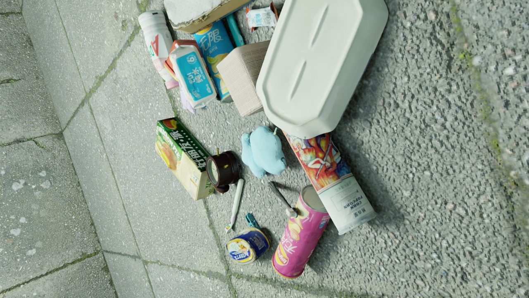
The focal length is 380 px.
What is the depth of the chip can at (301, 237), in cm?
73.7
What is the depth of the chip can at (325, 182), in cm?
64.1
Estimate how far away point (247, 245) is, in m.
0.90
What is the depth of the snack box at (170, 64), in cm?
87.6
